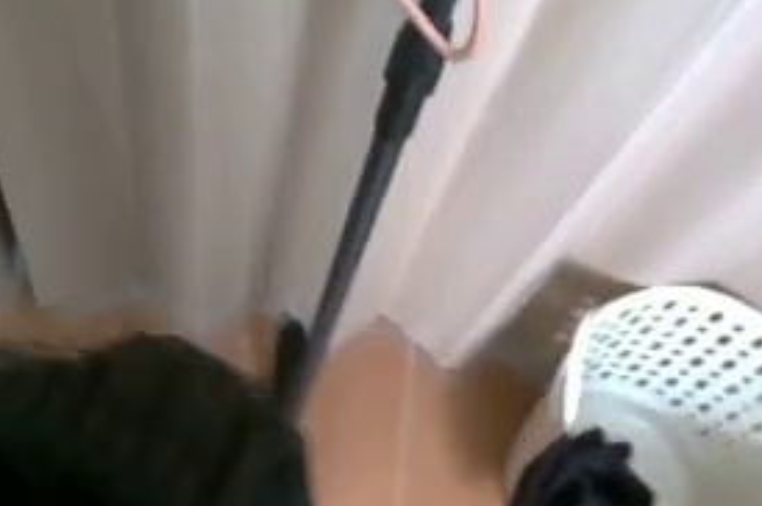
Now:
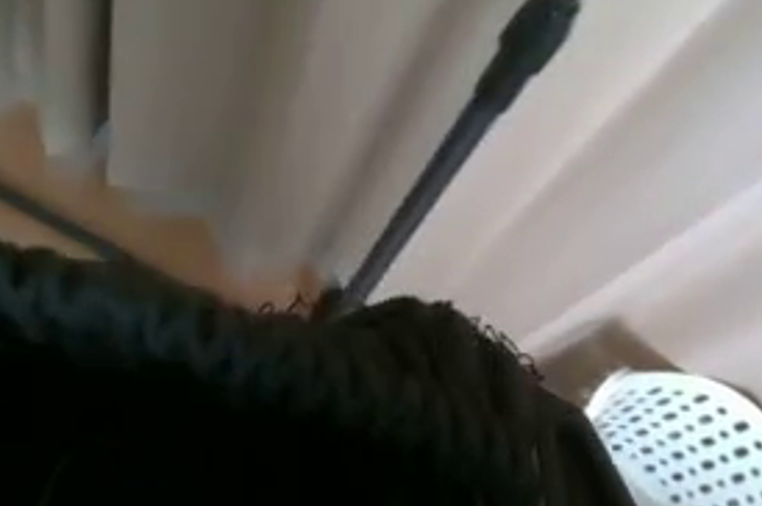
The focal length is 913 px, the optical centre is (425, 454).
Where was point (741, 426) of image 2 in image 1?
[715, 317]
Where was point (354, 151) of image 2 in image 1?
[263, 194]
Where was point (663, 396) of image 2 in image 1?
[633, 315]
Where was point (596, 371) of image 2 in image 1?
[565, 315]
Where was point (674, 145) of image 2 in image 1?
[568, 88]
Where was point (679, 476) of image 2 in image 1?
[673, 381]
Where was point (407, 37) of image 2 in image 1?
[278, 74]
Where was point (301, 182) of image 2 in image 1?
[224, 240]
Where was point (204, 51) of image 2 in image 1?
[88, 153]
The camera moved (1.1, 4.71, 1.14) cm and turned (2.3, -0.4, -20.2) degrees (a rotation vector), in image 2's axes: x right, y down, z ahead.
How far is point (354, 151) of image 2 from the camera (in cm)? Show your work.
In image 1: (263, 194)
Lens distortion: small
With the camera's turn undone = (263, 194) rotated by (-2.3, 0.4, 20.2) degrees = (363, 195)
Disparity in y = 195 - 151 = 44 px
Pixels from centre = 195 - 454 = -259 px
Depth = (focal length * move down - pixels from centre * move ahead) / disparity = (913 * 4.71 - (-259) * 1.14) / 44 = (4300.23 - (-295.26)) / 44 = 4595.49 / 44 = 104.4 cm
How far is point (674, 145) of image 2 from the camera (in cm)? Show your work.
In image 1: (568, 88)
Lens distortion: small
With the camera's turn undone = (568, 88) rotated by (-2.3, 0.4, 20.2) degrees = (682, 200)
Disparity in y = 200 - 145 = 55 px
Pixels from centre = 200 - 454 = -254 px
Depth = (focal length * move down - pixels from centre * move ahead) / disparity = (913 * 4.71 - (-254) * 1.14) / 55 = (4300.23 - (-289.56)) / 55 = 4589.79 / 55 = 83.5 cm
